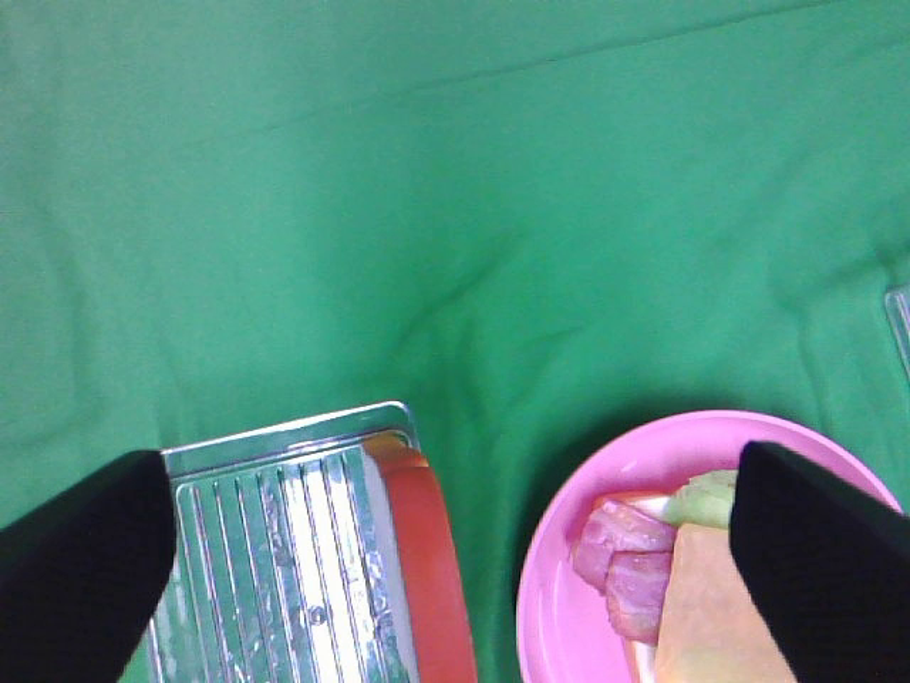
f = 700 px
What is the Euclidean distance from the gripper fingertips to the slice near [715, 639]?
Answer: 288 millimeters
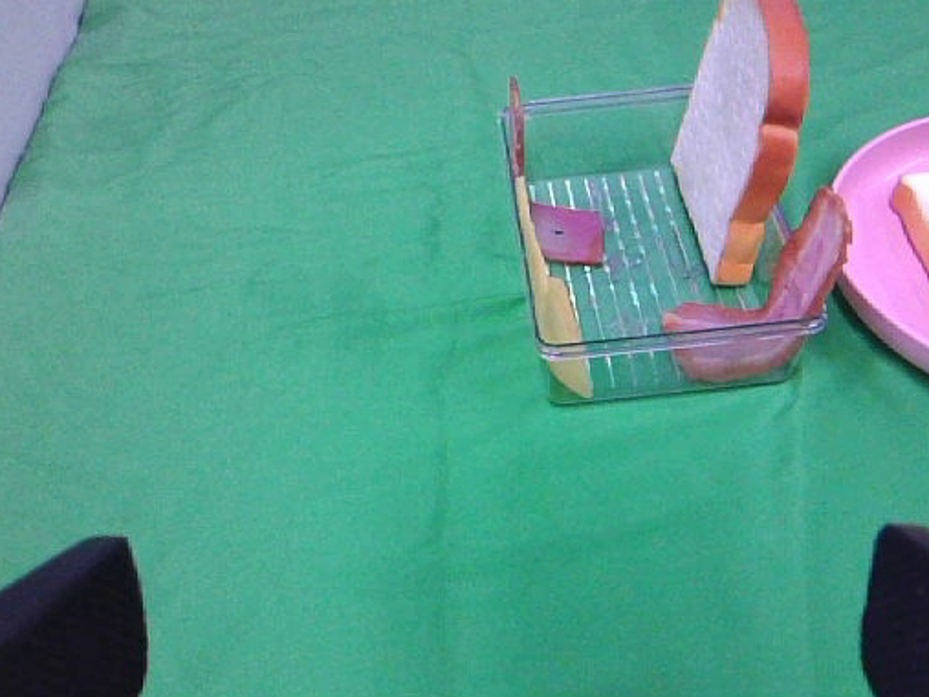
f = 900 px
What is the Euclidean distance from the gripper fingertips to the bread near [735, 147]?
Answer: 373 millimeters
